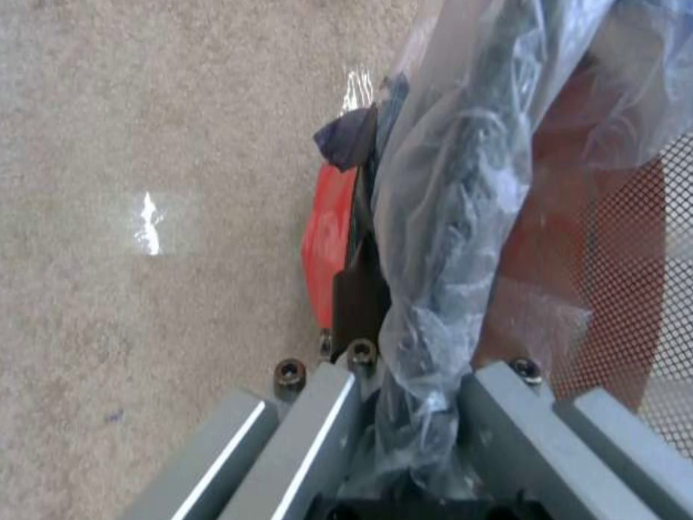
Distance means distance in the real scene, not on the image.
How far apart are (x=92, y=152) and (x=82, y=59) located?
59mm

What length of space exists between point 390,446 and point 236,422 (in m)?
0.038

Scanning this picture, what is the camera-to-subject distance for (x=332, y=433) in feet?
0.267

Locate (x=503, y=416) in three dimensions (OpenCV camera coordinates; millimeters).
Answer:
(35, 26, 79)

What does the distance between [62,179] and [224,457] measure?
0.327 metres

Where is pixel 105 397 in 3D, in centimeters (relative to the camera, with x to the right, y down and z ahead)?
(-21.7, 9.3, 32.3)

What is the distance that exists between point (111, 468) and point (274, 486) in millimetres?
346

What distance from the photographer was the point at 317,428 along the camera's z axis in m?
0.079

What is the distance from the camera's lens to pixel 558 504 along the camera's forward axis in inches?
2.58

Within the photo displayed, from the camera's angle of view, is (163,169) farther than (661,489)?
Yes

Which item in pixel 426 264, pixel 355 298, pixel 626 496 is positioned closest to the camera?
pixel 626 496

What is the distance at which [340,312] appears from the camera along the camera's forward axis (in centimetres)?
12.3

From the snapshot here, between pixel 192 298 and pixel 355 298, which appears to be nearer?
pixel 355 298

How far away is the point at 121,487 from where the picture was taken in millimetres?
330

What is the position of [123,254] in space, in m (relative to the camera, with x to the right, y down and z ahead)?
(-0.200, -0.004, 0.321)

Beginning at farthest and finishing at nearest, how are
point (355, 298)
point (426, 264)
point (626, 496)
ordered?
1. point (355, 298)
2. point (426, 264)
3. point (626, 496)

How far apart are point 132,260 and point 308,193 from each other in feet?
0.552

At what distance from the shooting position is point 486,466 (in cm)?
8.7

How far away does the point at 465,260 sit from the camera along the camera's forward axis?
0.272 ft

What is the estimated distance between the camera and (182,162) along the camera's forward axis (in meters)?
0.331

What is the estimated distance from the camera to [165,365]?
0.335m

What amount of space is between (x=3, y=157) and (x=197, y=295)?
0.567ft

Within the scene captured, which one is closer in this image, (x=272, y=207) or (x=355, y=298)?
(x=355, y=298)
